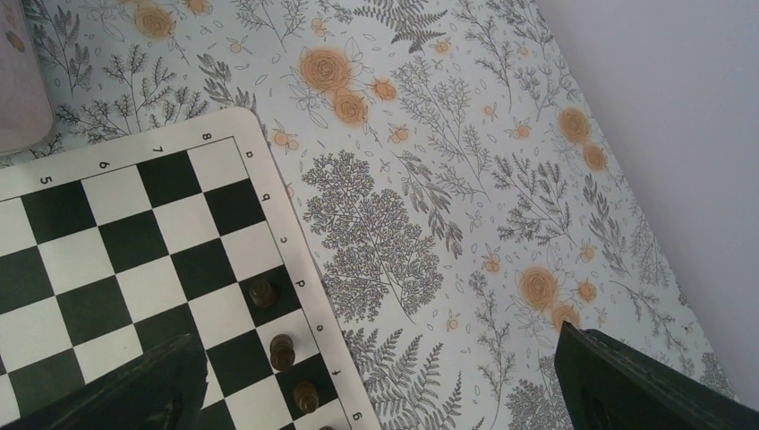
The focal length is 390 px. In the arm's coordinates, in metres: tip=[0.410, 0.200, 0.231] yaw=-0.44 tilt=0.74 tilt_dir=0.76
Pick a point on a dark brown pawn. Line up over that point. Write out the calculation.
Dark brown pawn: pixel (280, 347)
Where the gripper would land: (304, 324)
Offset right in the image ≈ -0.019 m
Offset up in the image ≈ -0.012 m
Image right, in the arm's axes = (cos(yaw), sin(yaw)) = (cos(-0.44), sin(-0.44)) = (0.905, -0.426)
Image up, in the arm's axes = (-sin(yaw), cos(yaw)) = (0.426, 0.905)
Move = offset right × image right + offset up × image up = -0.019 × (0.905, -0.426) + (-0.012) × (0.426, 0.905) = (-0.022, -0.003) m
New position = tip + move = (0.410, 0.200) + (-0.022, -0.003) = (0.388, 0.197) m
Length of the move = √((-0.022)² + (-0.003)²) = 0.022 m
Already lined up (within 0.02 m)? 0.022 ≥ 0.02, so no
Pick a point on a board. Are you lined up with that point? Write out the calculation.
Board: pixel (149, 219)
Where the gripper would land: (304, 324)
Offset right in the image ≈ -0.118 m
Offset up in the image ≈ 0.076 m
Image right, in the arm's axes = (cos(yaw), sin(yaw)) = (cos(-0.44), sin(-0.44)) = (0.905, -0.426)
Image up, in the arm's axes = (-sin(yaw), cos(yaw)) = (0.426, 0.905)
Move = offset right × image right + offset up × image up = -0.118 × (0.905, -0.426) + 0.076 × (0.426, 0.905) = (-0.074, 0.119) m
New position = tip + move = (0.410, 0.200) + (-0.074, 0.119) = (0.336, 0.319) m
Length of the move = √((-0.074)² + 0.119²) = 0.140 m
Lined up (within 0.02 m)? 0.140 ≥ 0.02, so no
